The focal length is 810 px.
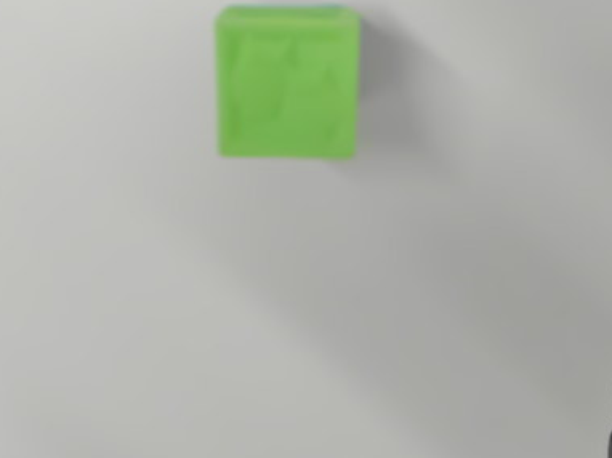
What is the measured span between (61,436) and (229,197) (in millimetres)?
175

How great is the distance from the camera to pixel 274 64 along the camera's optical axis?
0.304 metres

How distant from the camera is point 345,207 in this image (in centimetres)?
43.2

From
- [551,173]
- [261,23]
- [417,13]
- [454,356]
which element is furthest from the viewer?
[454,356]

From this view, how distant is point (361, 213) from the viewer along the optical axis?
0.433 meters

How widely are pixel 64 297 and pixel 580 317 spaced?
28.4cm

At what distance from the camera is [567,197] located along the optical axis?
16.94 inches

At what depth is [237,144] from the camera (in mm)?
314

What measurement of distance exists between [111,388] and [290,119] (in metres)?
0.230

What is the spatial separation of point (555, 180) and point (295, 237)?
5.54 inches

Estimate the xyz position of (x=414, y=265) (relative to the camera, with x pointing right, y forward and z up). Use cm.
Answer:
(5.9, 44.3, -1.9)

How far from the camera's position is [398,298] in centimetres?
45.0

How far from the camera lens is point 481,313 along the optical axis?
0.453m

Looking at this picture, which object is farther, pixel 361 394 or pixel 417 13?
pixel 361 394

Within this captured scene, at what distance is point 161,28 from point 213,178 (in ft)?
0.268

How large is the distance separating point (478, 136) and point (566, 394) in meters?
0.162

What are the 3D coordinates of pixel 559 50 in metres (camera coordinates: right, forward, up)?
(0.128, 0.404, 0.090)

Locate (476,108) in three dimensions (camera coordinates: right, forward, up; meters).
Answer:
(0.088, 0.414, 0.062)

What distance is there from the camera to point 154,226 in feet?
1.427

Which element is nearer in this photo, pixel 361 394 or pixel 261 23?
pixel 261 23

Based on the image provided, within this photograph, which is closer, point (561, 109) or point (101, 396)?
point (561, 109)

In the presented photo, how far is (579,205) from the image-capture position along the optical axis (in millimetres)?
432

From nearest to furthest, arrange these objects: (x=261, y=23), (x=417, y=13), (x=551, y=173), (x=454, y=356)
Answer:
(x=261, y=23) → (x=417, y=13) → (x=551, y=173) → (x=454, y=356)
